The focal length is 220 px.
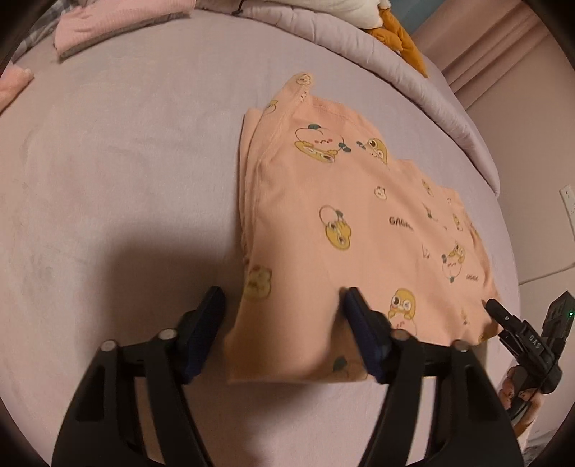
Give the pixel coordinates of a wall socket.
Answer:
(568, 201)

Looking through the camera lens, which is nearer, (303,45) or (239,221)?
(239,221)

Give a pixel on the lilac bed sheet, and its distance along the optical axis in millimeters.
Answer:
[126, 162], 109 millimeters

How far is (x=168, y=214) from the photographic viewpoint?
0.112m

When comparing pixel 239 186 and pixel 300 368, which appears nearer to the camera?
pixel 300 368

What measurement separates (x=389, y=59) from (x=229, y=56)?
378 mm

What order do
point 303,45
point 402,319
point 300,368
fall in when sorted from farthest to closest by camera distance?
point 303,45, point 402,319, point 300,368

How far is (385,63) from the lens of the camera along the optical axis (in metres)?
0.345

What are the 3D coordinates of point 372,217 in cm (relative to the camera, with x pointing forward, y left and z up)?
(15.1, -6.1, 1.2)

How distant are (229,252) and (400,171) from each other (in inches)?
8.17

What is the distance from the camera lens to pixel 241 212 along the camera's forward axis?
12.7 cm

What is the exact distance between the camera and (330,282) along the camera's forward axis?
0.108 m

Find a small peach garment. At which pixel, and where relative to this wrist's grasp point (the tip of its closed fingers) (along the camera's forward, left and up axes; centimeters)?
(359, 223), offset (1.0, -4.7, 4.3)

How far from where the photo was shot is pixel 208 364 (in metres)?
0.093

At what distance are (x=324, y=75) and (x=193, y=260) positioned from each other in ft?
1.050

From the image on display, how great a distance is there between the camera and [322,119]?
0.179 metres

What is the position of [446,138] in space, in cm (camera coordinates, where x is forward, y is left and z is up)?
(45.3, -43.8, 26.9)

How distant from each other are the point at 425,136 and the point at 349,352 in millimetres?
446

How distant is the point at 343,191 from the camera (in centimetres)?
14.4

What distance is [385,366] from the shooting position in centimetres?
6.2
